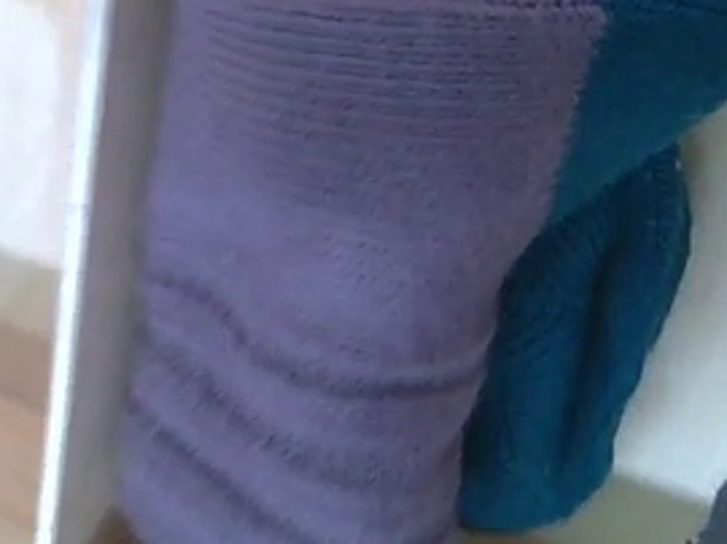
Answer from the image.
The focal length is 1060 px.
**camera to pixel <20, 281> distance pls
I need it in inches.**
About 8.4 inches

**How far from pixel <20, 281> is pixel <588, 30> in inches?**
About 5.6 inches

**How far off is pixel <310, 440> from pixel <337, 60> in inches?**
About 1.7 inches

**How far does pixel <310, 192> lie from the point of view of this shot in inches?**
About 4.7 inches

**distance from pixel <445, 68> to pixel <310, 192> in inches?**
About 0.8 inches

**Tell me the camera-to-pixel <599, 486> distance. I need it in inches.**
About 6.1 inches

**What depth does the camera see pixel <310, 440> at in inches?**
About 4.9 inches

